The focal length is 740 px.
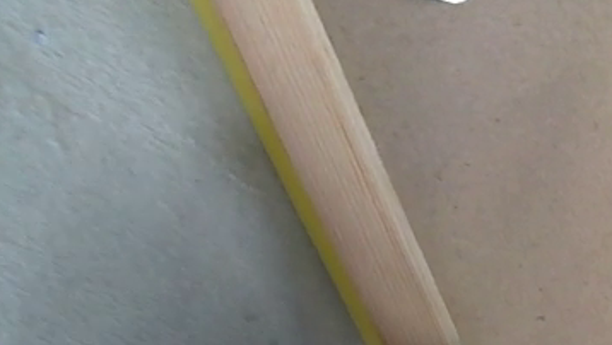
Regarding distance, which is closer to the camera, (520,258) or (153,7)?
(153,7)

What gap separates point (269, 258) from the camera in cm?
15.1

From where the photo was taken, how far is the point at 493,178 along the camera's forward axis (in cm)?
15.4

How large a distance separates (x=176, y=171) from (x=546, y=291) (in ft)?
0.28

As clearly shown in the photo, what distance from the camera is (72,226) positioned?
0.14 m

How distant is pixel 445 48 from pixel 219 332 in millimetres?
72

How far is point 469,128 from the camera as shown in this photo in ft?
0.50

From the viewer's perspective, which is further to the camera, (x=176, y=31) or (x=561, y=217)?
(x=561, y=217)

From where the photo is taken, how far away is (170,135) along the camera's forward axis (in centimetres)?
14.2

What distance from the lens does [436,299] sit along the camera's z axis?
149 mm

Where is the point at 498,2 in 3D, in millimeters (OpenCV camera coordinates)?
(38, -34, 147)

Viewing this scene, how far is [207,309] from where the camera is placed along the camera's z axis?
150 mm

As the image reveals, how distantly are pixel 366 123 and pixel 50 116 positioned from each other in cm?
5.4

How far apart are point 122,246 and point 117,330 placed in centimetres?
1.6

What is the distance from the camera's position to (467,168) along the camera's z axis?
0.501 feet

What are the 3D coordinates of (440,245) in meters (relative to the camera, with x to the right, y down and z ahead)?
(0.029, 0.015, 0.155)

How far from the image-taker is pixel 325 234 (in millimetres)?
142

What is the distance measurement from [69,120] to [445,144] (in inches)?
2.70

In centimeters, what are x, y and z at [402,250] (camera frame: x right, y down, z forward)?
(1.9, 1.5, 14.4)

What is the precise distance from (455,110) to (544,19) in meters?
0.03

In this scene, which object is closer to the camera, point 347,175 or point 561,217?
point 347,175
